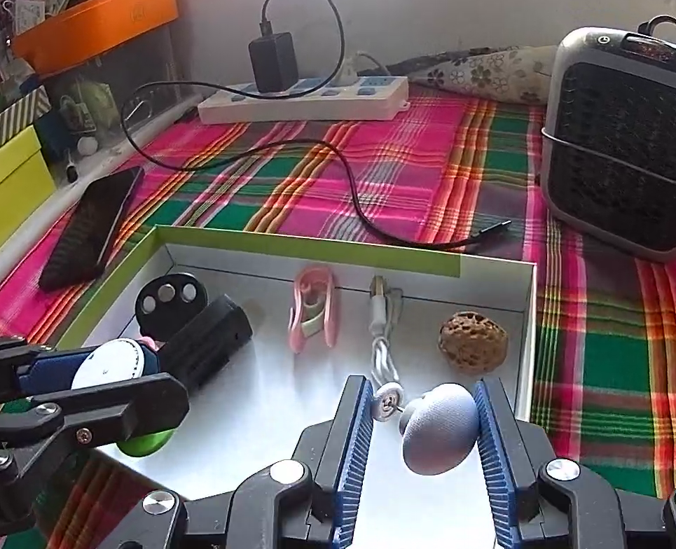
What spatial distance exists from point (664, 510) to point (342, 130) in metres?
0.407

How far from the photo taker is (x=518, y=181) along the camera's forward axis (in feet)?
1.002

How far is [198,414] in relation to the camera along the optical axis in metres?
0.203

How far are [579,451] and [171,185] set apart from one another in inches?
15.59

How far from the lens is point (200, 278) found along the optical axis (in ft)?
0.909

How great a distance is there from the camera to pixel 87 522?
166 millimetres

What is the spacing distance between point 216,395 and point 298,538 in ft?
0.502

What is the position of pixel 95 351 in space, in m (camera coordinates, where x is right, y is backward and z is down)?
(-0.094, -0.145, 0.028)

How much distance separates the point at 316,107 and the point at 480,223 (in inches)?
9.78

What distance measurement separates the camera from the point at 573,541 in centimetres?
5.2

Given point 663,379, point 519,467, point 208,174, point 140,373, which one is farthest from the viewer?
point 208,174

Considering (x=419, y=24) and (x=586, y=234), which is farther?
(x=419, y=24)

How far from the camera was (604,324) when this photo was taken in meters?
0.195

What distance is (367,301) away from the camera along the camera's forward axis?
23.4 cm

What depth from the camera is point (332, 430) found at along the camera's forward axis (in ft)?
0.309

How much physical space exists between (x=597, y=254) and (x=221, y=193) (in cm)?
29.8

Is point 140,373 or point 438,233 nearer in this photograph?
point 140,373

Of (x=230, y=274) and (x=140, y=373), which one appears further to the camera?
(x=230, y=274)

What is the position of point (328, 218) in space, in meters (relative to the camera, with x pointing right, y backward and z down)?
(-0.007, -0.300, -0.039)

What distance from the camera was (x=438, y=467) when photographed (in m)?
0.101

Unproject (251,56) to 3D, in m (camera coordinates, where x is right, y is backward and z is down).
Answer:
(-0.108, -0.446, -0.248)

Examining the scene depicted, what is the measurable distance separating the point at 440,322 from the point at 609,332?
0.298ft

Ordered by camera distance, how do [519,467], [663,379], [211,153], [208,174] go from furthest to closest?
[211,153], [208,174], [663,379], [519,467]
